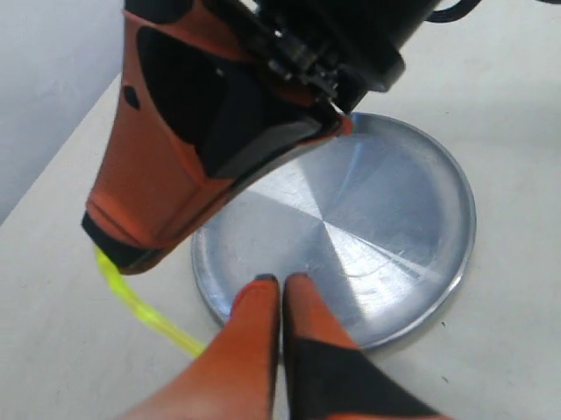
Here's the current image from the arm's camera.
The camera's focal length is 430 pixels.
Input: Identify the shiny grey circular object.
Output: A metal plate
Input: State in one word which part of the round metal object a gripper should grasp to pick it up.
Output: Rim
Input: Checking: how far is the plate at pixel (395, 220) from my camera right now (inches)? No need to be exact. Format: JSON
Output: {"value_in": 16}
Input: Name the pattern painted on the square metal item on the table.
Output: It's round, with no painted pattern.
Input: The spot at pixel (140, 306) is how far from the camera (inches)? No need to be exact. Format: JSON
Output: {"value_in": 17}
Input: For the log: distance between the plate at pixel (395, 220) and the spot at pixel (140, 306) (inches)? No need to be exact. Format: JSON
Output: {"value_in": 10}
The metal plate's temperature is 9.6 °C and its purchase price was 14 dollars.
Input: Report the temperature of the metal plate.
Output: The metal plate's temperature is 9.6 °C.
